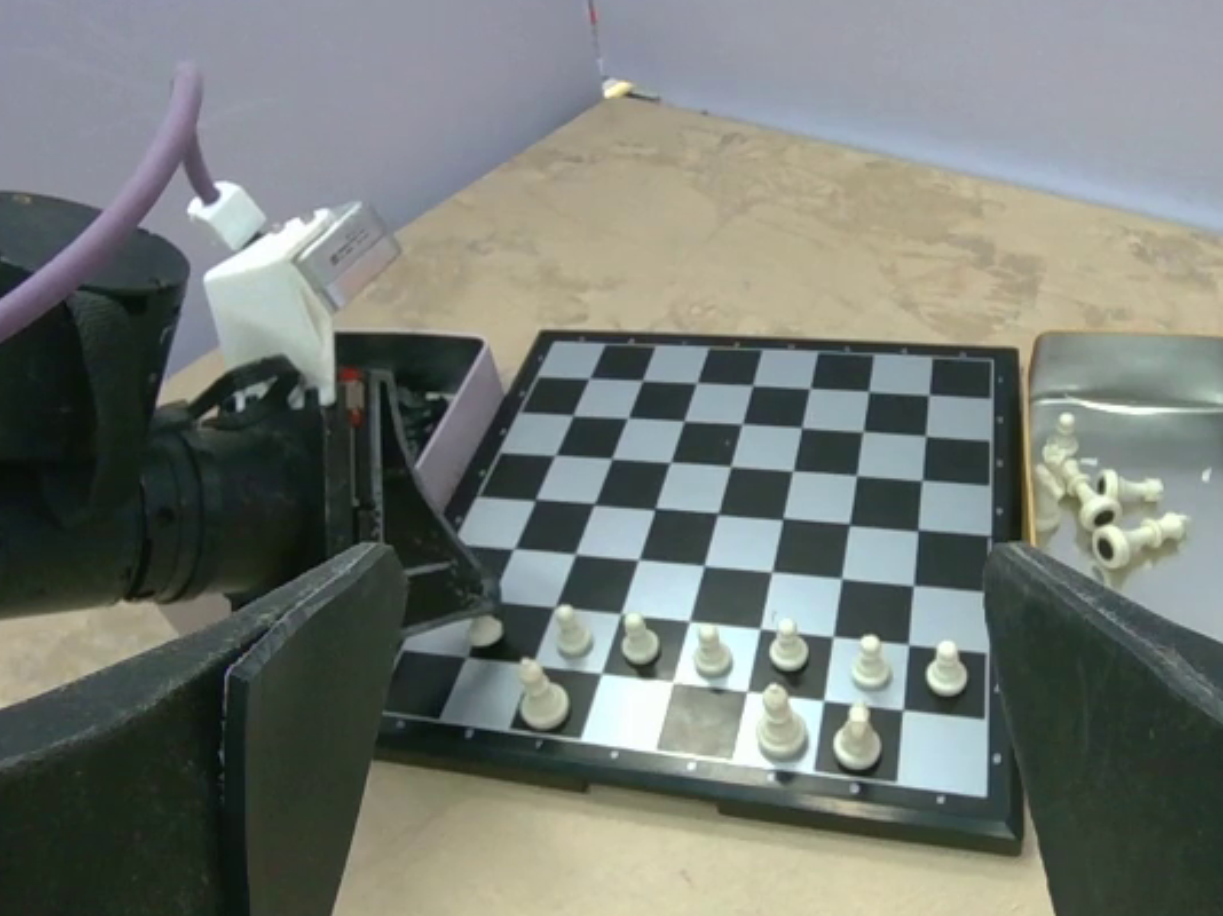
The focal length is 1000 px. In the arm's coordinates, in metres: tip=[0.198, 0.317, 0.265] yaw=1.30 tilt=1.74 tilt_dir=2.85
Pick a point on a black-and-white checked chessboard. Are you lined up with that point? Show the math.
Black-and-white checked chessboard: at (734, 482)
Going straight down, the gripper lands: below the picture
Offset right in the picture ~ -0.012 m
Offset up in the picture ~ 0.262 m
Picture right, in the arm's axes = (cos(yaw), sin(yaw)) = (cos(1.30), sin(1.30)) = (0.267, 0.964)
Picture up, in the arm's axes = (-sin(yaw), cos(yaw)) = (-0.964, 0.267)
Move = offset right * picture right + offset up * picture up = -0.012 * (0.267, 0.964) + 0.262 * (-0.964, 0.267) = (-0.256, 0.058) m
Target = tip + move = (0.198, 0.317) + (-0.256, 0.058) = (-0.058, 0.375) m
Distance to move = sqrt((-0.256)**2 + 0.058**2) = 0.262 m
Lined up (within 0.02 m)? 0.262 >= 0.02, so no
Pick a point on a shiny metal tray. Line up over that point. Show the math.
Shiny metal tray: at (1178, 401)
Going straight down, the gripper lands: below the picture
Offset right in the picture ~ 0.218 m
Offset up in the picture ~ 0.301 m
Picture right, in the arm's axes = (cos(yaw), sin(yaw)) = (cos(1.30), sin(1.30)) = (0.267, 0.964)
Picture up, in the arm's axes = (-sin(yaw), cos(yaw)) = (-0.964, 0.267)
Move = offset right * picture right + offset up * picture up = 0.218 * (0.267, 0.964) + 0.301 * (-0.964, 0.267) = (-0.232, 0.291) m
Target = tip + move = (0.198, 0.317) + (-0.232, 0.291) = (-0.034, 0.608) m
Distance to move = sqrt((-0.232)**2 + 0.291**2) = 0.372 m
Lined up before the move (within 0.02 m)? 0.372 >= 0.02, so no
